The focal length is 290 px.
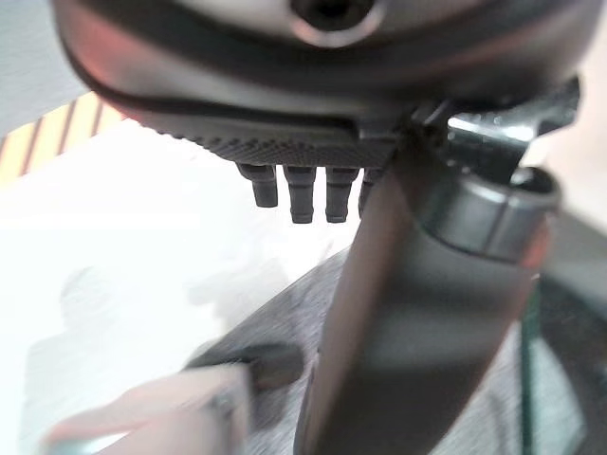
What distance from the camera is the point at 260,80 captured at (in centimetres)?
5.1

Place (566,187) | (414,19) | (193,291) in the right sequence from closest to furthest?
(414,19) < (566,187) < (193,291)

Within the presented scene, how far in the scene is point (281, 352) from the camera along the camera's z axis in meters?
0.499

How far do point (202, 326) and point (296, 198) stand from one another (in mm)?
421

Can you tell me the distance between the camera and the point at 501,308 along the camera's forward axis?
0.057 m

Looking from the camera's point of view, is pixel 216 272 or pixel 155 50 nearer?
pixel 155 50

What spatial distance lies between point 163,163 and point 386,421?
0.627 m

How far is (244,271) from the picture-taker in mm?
555

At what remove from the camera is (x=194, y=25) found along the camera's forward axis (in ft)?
0.147

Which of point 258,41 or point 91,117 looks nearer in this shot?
point 258,41

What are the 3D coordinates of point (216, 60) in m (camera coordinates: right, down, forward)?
(-0.017, -0.030, 0.048)

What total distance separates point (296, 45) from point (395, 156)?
29mm

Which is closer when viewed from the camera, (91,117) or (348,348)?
(348,348)

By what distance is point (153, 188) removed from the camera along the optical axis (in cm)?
55.5

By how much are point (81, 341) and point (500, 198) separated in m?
0.606

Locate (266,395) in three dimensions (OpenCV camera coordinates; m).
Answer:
(-0.086, 0.263, 0.479)

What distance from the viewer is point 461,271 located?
5.5 centimetres

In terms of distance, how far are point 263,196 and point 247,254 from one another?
411 millimetres

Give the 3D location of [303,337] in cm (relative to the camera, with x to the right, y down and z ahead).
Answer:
(-2.9, 18.9, 54.4)

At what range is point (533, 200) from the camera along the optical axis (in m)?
0.049

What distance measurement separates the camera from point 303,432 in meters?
0.112

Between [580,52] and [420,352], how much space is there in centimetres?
6.5

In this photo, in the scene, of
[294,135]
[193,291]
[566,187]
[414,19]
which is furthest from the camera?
[193,291]
